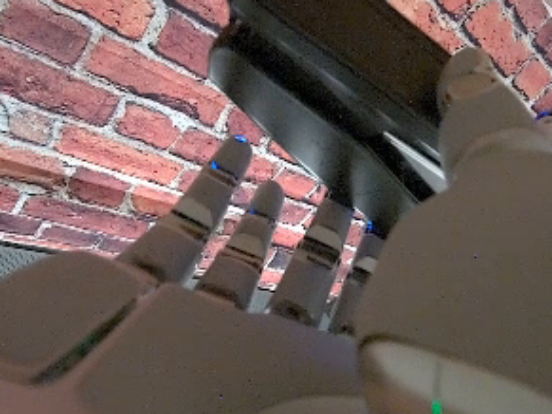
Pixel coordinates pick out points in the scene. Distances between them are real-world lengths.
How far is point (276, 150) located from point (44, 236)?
419 mm

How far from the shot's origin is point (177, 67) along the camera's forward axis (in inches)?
23.51

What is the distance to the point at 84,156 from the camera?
2.204 feet

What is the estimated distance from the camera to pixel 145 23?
1.795 ft

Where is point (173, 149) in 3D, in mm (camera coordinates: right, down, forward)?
(-158, -84, 695)

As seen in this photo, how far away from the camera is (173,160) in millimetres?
712

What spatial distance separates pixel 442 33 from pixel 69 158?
60.4 centimetres

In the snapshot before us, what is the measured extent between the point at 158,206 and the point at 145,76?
0.249m

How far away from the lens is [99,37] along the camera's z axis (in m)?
0.549

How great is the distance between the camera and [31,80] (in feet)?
1.869

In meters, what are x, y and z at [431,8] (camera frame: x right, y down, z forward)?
(0.238, -0.277, 0.619)

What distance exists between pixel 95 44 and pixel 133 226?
323 millimetres

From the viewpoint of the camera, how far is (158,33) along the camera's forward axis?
1.834 ft

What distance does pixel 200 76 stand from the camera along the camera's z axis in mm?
614

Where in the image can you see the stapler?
(325,38)
